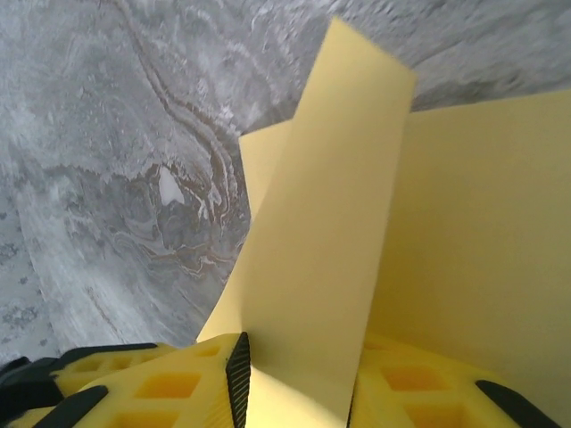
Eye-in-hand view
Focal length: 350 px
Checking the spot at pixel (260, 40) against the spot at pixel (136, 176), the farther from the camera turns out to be the spot at pixel (136, 176).
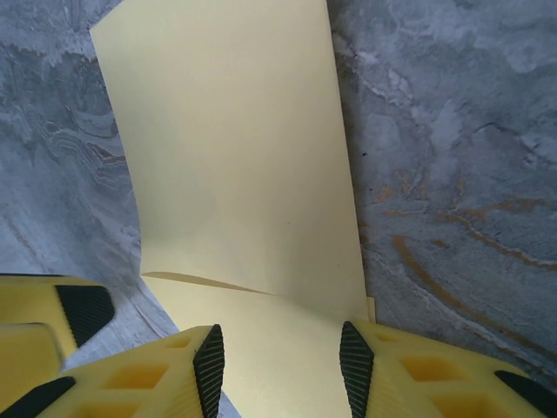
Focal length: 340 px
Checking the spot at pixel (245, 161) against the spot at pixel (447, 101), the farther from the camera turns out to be the spot at pixel (245, 161).
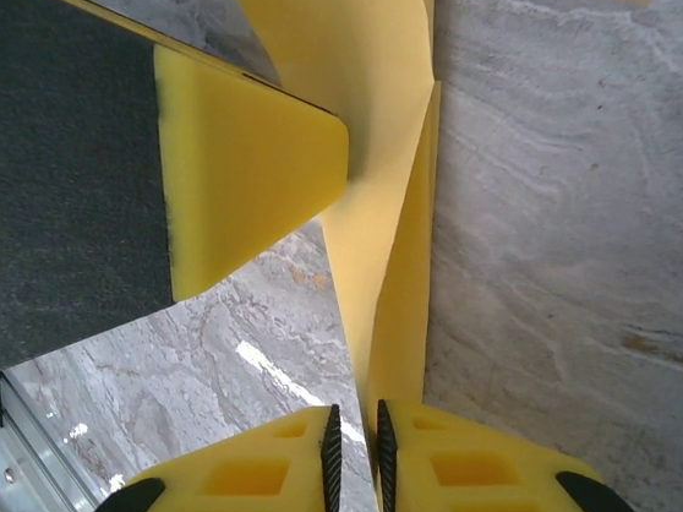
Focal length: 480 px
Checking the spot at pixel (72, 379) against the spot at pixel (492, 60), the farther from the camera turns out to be the spot at pixel (72, 379).
